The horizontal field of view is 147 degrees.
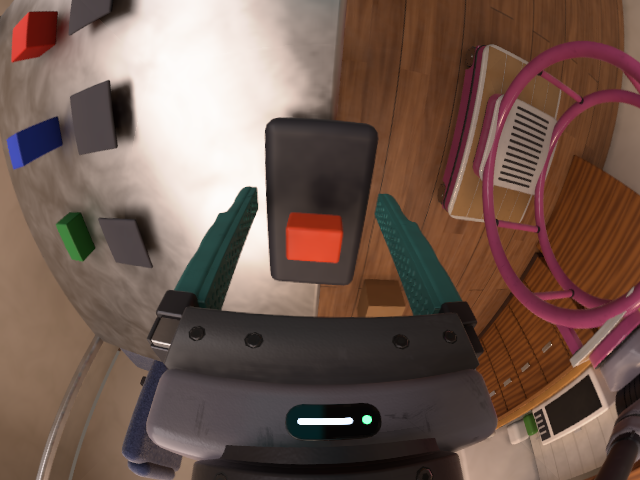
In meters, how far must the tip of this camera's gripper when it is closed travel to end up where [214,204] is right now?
0.095

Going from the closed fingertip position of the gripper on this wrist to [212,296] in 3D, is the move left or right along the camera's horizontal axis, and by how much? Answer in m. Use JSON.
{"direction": "left", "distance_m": 0.038}

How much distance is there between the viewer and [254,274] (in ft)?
0.799

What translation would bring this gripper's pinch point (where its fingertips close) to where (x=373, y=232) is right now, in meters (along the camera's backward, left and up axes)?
(-1.134, -0.285, 0.013)

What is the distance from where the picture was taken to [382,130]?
996mm

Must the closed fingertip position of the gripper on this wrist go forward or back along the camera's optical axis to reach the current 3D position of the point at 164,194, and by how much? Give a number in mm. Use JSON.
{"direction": "forward", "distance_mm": 27}

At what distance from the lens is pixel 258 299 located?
0.265 metres

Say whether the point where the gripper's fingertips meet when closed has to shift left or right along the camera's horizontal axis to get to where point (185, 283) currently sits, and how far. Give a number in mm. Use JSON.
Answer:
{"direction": "left", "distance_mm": 48}

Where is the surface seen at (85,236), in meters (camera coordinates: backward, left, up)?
(-0.211, 0.290, 0.004)

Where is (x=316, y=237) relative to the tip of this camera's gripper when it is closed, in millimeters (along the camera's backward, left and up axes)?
(37, 0, -25)

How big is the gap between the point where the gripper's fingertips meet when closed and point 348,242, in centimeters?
3.8

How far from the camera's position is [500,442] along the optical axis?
1.202 metres

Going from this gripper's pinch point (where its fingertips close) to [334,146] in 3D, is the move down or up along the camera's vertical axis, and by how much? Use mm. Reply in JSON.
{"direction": "up", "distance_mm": 28}

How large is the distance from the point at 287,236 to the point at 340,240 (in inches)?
1.10

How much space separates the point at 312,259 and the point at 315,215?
0.025 metres

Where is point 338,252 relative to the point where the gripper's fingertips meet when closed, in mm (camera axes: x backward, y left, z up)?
(31, -12, -34)

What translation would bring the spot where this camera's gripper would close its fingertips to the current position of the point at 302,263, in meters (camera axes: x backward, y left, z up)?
(-0.023, 0.012, -0.045)

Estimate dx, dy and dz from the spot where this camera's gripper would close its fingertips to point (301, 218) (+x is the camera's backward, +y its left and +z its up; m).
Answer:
(0.031, 0.008, -0.015)

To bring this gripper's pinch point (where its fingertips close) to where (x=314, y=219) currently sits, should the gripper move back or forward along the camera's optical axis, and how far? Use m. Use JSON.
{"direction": "back", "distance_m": 0.031}

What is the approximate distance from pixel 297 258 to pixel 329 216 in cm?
2.9
